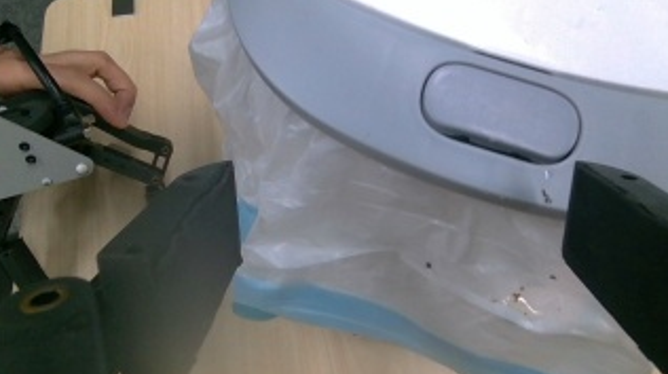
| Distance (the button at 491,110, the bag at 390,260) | 0.063 m |
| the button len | 0.040 m |
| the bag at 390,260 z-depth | 0.154 m |
